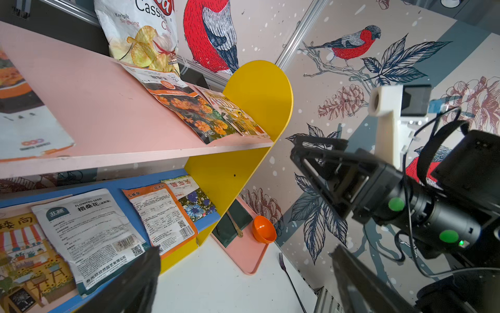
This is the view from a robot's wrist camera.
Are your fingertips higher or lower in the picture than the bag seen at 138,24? lower
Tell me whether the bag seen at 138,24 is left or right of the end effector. left
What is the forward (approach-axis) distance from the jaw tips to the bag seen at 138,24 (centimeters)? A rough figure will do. 30
